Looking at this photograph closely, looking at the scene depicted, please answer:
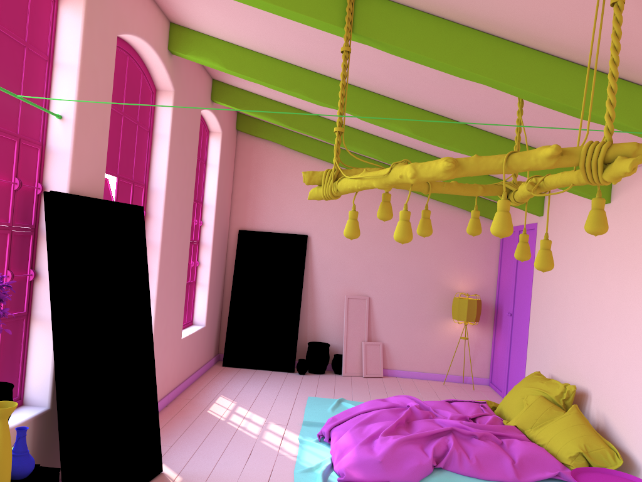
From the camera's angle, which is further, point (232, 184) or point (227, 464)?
point (232, 184)

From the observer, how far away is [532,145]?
540 centimetres

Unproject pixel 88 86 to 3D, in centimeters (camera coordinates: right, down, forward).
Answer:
(-168, -116, 401)

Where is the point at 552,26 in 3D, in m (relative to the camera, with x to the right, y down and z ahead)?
(1.31, -1.25, 3.15)

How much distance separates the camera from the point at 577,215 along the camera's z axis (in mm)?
6179

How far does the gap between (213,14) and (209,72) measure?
2.28m

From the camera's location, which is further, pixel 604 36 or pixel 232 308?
pixel 232 308

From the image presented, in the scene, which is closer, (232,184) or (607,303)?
(607,303)

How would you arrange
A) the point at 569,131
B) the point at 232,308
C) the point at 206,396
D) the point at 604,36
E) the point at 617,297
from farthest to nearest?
the point at 232,308, the point at 206,396, the point at 617,297, the point at 569,131, the point at 604,36

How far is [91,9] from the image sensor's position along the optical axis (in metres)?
3.97

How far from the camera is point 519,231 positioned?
819cm

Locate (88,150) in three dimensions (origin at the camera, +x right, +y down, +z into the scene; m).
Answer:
(-1.72, -0.71, 4.09)

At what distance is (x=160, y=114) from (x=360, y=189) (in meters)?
3.52

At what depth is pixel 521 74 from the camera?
3.48m

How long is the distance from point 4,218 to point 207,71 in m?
4.22

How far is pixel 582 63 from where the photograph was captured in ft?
11.3

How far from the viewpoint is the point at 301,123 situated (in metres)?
7.38

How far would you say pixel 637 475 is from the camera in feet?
15.0

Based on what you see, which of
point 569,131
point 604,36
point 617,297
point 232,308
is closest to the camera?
point 604,36

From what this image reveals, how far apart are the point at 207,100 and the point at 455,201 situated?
4.23m

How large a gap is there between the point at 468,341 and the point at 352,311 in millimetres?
1870

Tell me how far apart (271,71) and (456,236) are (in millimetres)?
4766

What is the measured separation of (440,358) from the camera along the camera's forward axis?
913cm
